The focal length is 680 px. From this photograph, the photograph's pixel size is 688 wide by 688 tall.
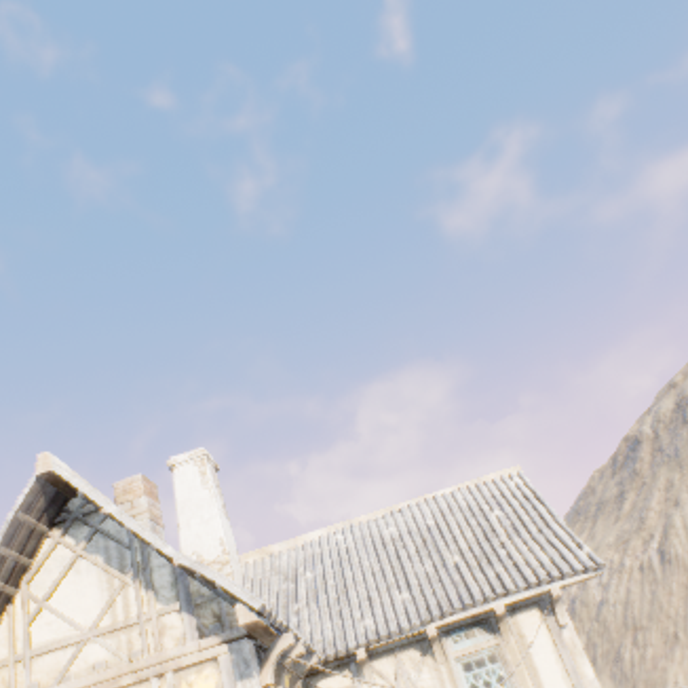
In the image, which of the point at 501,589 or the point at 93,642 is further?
the point at 501,589

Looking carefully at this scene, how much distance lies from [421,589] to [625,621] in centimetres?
6183

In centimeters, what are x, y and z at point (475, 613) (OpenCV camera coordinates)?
(215, 447, 1057)

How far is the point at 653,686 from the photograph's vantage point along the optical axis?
2057 inches

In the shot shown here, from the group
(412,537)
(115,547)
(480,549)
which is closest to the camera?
(115,547)

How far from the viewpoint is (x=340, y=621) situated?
11.3 m

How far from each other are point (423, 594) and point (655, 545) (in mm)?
67700

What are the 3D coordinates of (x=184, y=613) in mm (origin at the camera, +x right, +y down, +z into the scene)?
(-2103, 3606, 8500)

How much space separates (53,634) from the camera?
8.65 meters

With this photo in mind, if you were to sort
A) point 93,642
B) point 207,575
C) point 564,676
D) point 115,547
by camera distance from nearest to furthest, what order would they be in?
1. point 207,575
2. point 93,642
3. point 115,547
4. point 564,676

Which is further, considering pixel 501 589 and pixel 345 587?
pixel 345 587

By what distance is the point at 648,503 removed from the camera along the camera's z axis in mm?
77597

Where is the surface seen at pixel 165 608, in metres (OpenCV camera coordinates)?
(-2.37, 3.58, 8.58)

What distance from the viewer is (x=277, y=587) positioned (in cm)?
1283

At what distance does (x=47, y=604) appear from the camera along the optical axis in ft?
29.1

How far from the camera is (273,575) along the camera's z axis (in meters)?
13.3

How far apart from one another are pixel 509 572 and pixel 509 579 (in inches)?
5.5

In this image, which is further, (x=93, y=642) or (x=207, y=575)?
(x=93, y=642)

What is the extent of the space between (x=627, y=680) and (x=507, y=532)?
181 feet

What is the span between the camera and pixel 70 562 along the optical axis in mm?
9158

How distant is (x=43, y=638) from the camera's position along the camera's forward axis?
864 centimetres

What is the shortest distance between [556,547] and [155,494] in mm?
6893

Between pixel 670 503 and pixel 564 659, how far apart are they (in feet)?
236
